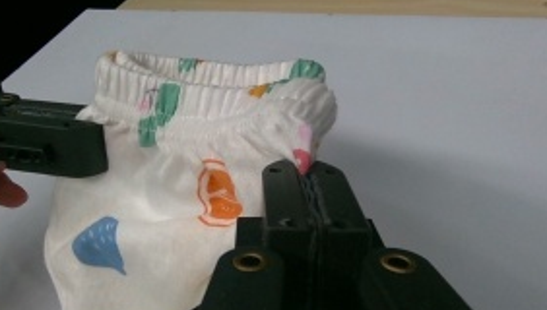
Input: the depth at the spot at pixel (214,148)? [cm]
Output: 13.3 cm or so.
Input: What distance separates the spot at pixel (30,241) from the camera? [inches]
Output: Approximately 10.5 in.
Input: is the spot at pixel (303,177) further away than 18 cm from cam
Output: Nope.
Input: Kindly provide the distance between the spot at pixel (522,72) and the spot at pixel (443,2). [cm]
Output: Approximately 12.3 cm.
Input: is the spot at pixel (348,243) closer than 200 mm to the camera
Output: Yep.
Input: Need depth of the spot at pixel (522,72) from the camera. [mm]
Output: 207 mm from the camera.
